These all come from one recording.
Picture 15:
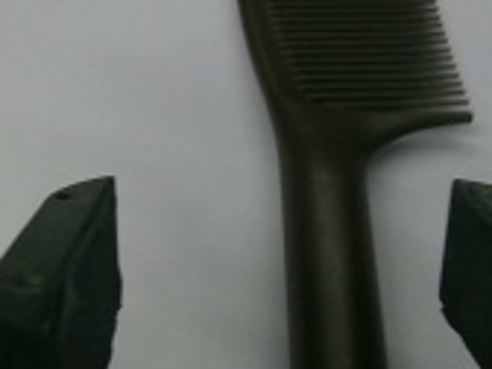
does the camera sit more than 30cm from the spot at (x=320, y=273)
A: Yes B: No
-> B
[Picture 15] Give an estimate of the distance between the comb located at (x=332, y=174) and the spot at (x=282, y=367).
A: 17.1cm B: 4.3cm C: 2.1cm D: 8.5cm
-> B
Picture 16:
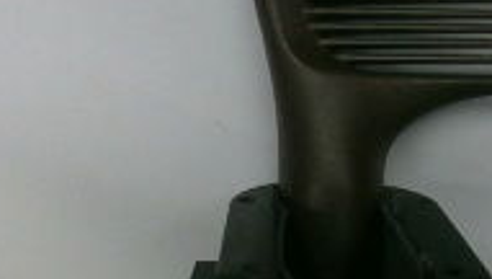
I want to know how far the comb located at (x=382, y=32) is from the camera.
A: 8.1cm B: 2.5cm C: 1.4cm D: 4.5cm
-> A
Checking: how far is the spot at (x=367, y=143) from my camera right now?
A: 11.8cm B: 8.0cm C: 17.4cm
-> B
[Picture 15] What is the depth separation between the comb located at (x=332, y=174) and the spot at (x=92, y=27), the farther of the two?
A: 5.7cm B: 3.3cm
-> B
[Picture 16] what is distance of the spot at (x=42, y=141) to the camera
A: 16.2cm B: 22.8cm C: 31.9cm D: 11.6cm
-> D
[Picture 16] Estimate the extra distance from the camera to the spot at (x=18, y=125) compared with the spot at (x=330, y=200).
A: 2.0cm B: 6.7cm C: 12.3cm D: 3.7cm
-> D
